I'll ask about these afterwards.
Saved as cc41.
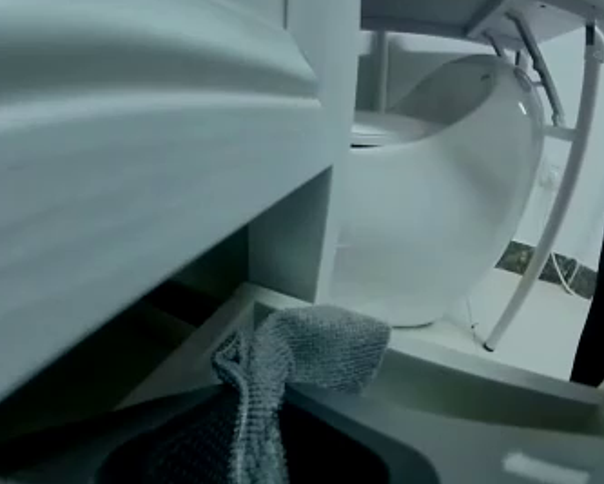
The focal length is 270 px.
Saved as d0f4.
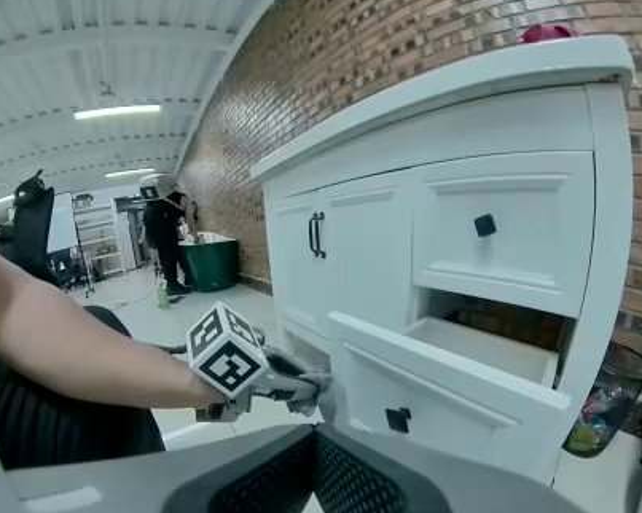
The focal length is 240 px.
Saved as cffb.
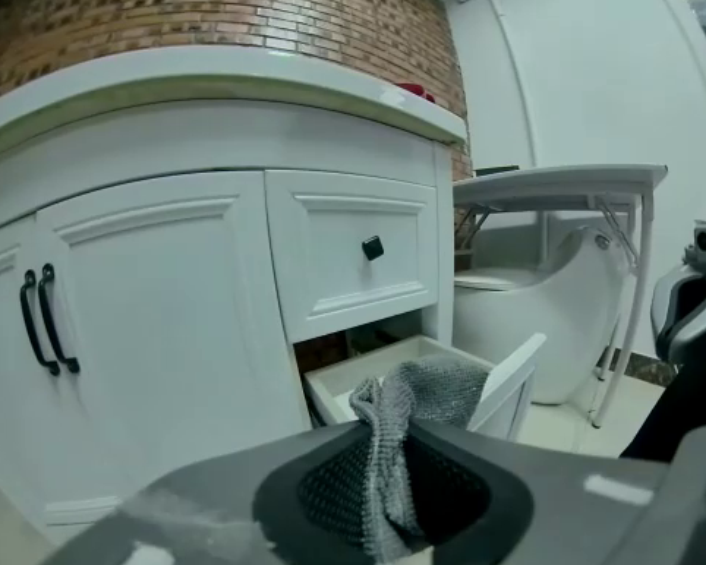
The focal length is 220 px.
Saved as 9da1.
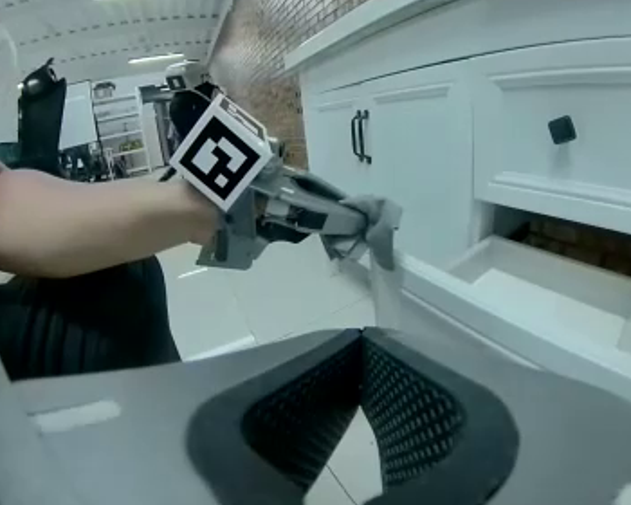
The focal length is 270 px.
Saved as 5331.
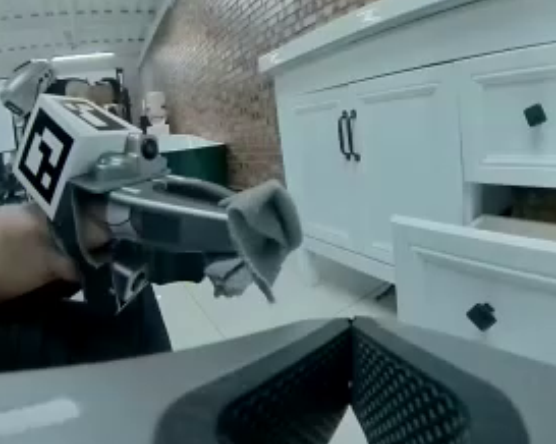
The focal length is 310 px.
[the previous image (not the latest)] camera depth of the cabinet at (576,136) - 205 mm
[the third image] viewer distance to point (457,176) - 1124 mm
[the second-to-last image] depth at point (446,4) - 279 mm
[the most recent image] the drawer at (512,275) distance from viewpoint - 267 mm
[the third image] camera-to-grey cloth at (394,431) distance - 82 mm
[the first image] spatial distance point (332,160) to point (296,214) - 36 mm
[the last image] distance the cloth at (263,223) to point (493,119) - 450 mm
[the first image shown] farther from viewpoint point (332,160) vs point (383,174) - point (383,174)
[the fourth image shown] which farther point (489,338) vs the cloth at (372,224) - the cloth at (372,224)
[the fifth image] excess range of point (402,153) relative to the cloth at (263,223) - 410 mm
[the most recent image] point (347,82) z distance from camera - 684 mm
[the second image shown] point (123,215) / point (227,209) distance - 4338 mm
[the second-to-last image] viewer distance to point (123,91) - 4978 mm
